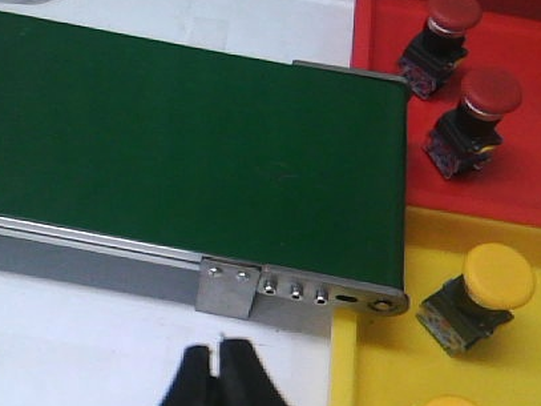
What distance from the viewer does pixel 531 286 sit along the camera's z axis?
14.10 inches

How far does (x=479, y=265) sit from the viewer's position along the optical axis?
1.186ft

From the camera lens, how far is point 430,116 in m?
0.515

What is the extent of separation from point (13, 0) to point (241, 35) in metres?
0.187

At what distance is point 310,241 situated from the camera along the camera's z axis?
14.33 inches

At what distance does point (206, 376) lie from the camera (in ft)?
0.320

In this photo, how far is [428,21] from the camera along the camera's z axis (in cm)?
47.6

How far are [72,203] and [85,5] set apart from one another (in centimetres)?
24.4

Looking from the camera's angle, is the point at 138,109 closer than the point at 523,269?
No

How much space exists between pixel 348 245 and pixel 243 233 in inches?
2.29

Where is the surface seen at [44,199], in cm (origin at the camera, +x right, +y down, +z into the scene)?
(-12.5, -0.2, 35.3)

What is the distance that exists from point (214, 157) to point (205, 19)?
0.668 ft

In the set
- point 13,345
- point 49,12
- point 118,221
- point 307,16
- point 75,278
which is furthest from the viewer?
point 307,16

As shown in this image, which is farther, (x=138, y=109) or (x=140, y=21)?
(x=140, y=21)

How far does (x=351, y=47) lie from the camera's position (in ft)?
1.658

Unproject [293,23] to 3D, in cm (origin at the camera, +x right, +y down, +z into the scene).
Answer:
(1.8, -15.0, 55.4)

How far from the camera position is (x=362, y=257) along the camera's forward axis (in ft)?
1.192

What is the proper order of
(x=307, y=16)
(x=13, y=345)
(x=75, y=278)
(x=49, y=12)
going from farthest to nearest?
(x=307, y=16), (x=49, y=12), (x=75, y=278), (x=13, y=345)

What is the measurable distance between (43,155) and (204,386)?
0.305m

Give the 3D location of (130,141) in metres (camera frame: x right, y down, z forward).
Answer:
(-0.083, -0.036, 0.382)

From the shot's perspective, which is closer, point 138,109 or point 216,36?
point 138,109

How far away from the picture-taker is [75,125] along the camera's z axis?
0.382 metres

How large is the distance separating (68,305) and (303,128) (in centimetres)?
18.2
